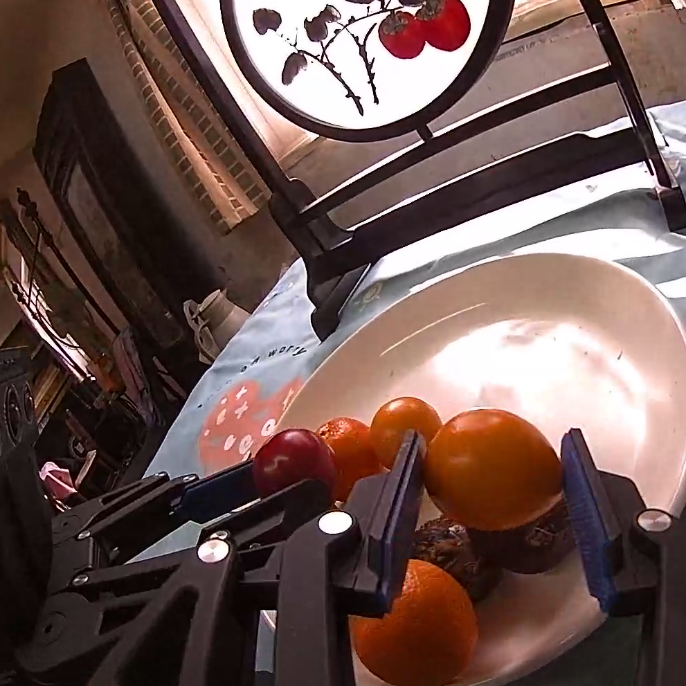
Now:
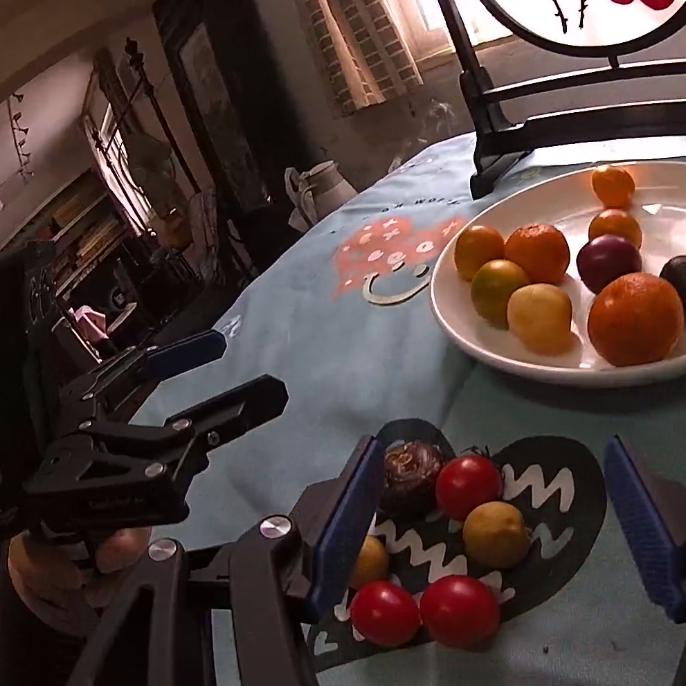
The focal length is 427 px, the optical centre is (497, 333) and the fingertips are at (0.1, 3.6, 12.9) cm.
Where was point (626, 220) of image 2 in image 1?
[418, 411]
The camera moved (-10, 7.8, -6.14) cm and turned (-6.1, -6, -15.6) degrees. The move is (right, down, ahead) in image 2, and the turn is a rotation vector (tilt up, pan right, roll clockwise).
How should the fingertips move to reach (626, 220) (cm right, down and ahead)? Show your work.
Match in image 1: (418, 411)
Lens distortion: small
Corrected for the turn = (418, 411) rotated by (6.1, 6, 15.6) degrees = (452, 347)
Parallax in x = 452 - 626 = -174 px
Pixels from centre = 452 - 497 = -45 px
Depth = (focal length · move right - pixels from centre · move ahead) / parallax = (427 · (-10) - (-45) · (-6.14)) / (-174) = (-4270 - 276.3) / (-174) = -4546.3 / (-174) = 26.1 cm
Right of the camera ≈ 8.4 cm
Down from the camera ≈ -7.4 cm
Offset = (right, down, depth) - fingertips = (8.4, -7.4, 26.1) - (0.1, 3.6, 12.9) = (8.3, -11.0, 13.2) cm
Between the fingers? no
